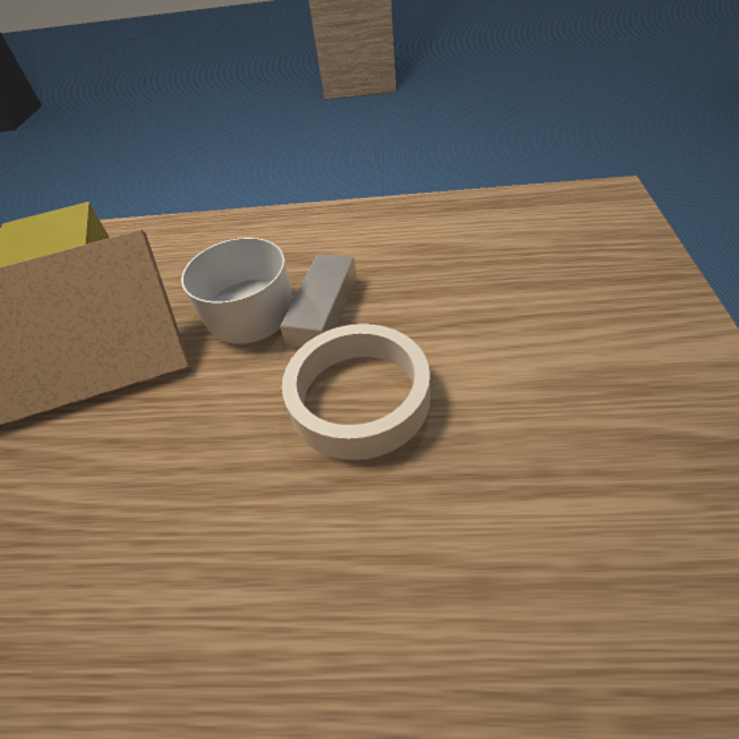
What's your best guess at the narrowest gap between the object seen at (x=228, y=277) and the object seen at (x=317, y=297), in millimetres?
6 mm

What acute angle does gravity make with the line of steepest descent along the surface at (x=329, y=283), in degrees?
90°

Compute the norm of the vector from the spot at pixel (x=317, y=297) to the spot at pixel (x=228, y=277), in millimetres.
92 mm

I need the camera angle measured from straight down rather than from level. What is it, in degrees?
41°

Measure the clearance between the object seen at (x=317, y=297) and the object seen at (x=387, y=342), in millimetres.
4 mm

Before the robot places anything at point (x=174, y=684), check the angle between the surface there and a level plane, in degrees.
0°

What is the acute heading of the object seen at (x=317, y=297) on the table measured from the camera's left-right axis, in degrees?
76°

